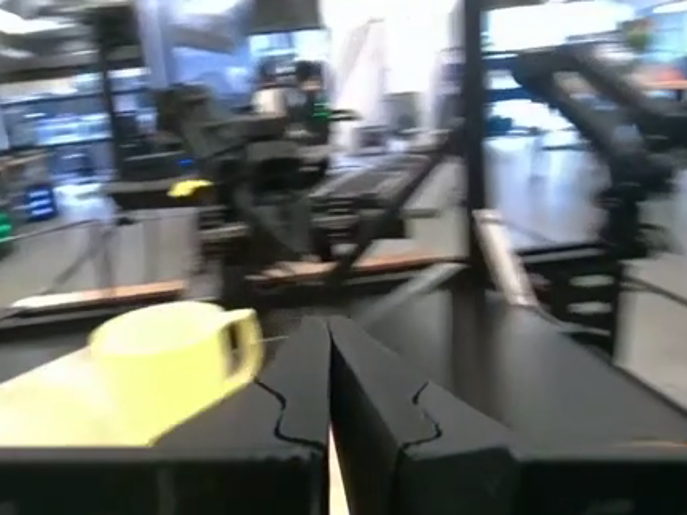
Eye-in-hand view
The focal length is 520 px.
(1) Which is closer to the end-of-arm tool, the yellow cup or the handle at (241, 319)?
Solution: The yellow cup.
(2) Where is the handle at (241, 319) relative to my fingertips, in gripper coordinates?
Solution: Left 4.1 cm, down 13.2 cm and forward 26.9 cm.
